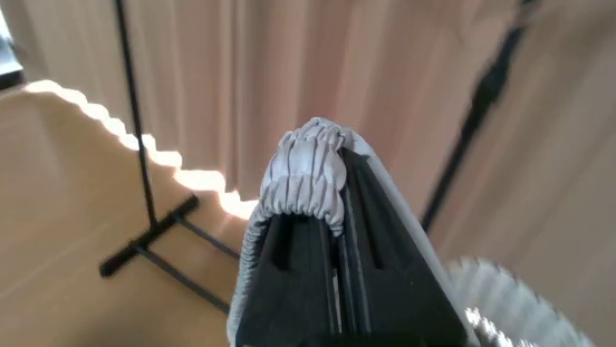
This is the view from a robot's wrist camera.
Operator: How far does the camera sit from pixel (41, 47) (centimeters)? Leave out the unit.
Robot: 118.3
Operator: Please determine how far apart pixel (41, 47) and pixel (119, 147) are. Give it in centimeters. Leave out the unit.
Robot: 41.2
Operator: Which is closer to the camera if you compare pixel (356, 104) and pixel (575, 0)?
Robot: pixel (575, 0)
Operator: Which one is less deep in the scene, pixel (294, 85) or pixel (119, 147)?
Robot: pixel (294, 85)
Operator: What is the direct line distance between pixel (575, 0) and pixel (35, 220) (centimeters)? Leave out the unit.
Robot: 142.7
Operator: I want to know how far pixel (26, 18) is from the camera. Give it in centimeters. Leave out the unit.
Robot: 112.2
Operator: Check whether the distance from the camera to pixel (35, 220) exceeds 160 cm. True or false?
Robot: False
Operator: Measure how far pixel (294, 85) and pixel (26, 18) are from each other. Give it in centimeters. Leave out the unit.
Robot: 94.5
